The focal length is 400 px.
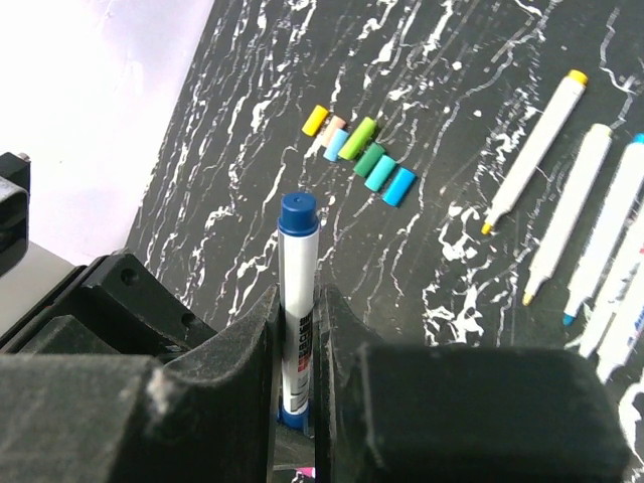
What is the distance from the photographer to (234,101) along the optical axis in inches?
21.02

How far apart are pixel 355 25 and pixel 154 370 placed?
1.421ft

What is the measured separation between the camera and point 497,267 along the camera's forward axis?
0.854 feet

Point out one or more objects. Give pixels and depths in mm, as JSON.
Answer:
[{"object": "white barrel", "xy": [299, 297], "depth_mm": 115}]

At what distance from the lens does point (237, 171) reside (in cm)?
49.7

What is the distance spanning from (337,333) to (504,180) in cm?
22.1

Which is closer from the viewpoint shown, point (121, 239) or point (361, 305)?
point (361, 305)

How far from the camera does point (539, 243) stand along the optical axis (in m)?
0.24

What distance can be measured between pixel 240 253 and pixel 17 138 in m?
0.41

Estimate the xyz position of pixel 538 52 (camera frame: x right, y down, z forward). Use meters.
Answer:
(0.147, -0.131, 0.266)

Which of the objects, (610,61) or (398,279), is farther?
(398,279)

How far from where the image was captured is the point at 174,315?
6.83 inches

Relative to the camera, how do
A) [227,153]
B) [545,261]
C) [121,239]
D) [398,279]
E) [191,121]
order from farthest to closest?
1. [121,239]
2. [191,121]
3. [227,153]
4. [398,279]
5. [545,261]

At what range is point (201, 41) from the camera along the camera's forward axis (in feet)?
2.11

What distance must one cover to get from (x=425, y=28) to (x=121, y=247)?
65.0 cm

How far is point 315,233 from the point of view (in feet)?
0.34

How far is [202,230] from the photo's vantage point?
1.750 ft

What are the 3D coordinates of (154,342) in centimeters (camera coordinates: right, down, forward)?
(-7.1, 4.1, 16.7)
